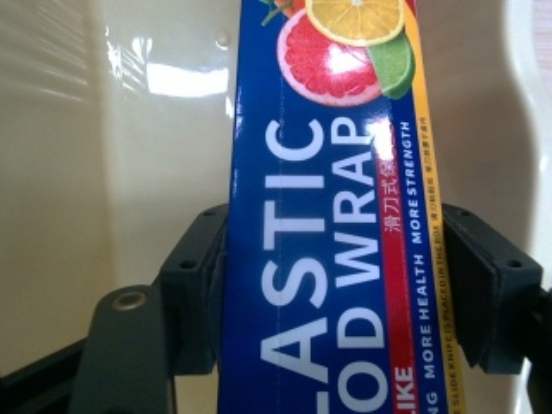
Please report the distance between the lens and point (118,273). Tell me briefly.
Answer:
Its depth is about 23.7 cm.
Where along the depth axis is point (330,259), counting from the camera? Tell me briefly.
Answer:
Around 8.6 cm.
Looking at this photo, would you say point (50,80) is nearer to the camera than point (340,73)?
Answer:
No
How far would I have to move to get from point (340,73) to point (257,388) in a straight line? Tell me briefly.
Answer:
approx 7.9 cm
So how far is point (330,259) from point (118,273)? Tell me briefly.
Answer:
roughly 19.0 cm
